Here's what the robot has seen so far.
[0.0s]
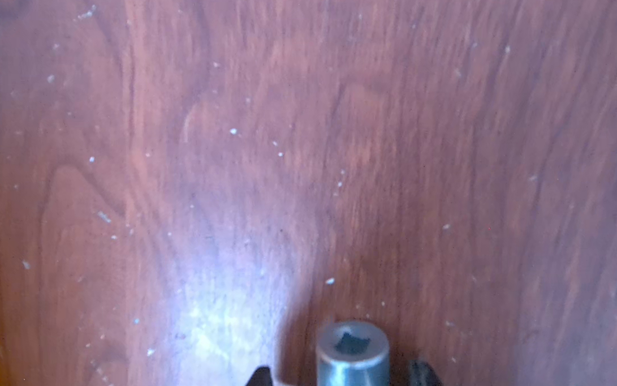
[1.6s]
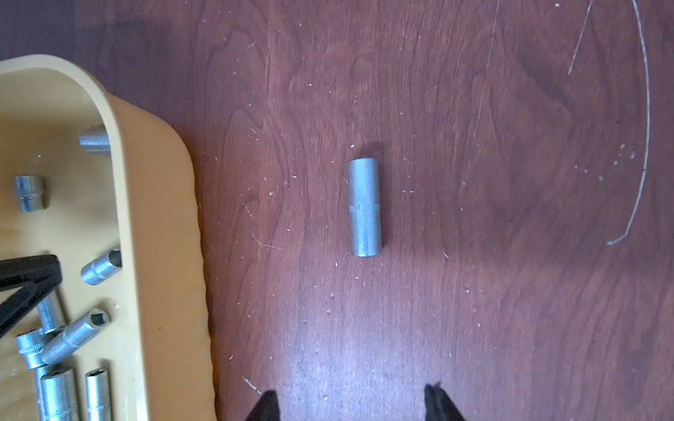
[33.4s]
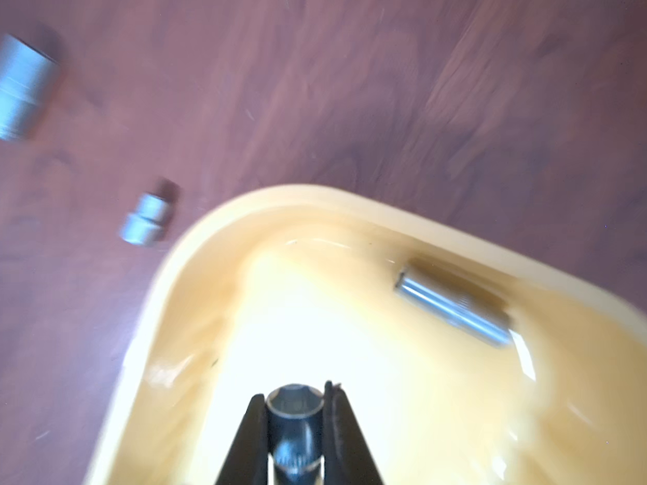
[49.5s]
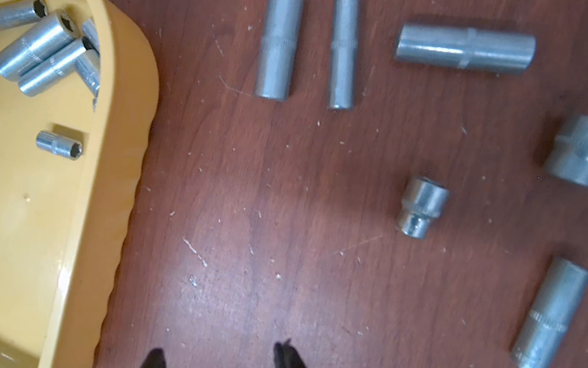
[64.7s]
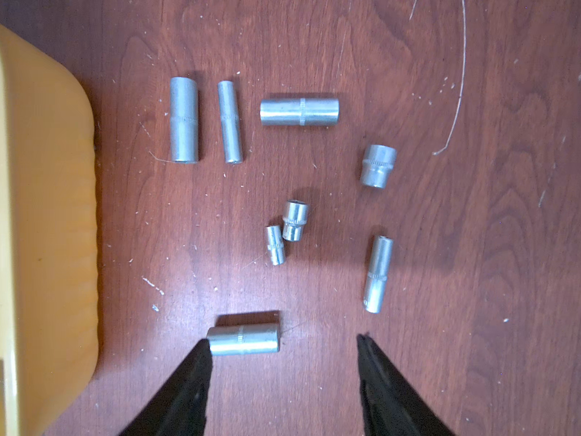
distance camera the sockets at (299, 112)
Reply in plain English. That's 0.145 metres.
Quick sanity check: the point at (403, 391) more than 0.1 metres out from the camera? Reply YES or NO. NO
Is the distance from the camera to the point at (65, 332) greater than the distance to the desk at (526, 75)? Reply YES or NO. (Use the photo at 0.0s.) YES
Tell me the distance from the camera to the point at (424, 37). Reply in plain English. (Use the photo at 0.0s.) Close to 0.078 metres.
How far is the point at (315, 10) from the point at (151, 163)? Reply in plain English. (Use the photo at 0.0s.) Approximately 0.053 metres.
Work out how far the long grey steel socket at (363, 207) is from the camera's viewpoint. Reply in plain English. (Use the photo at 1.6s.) About 0.168 metres from the camera.
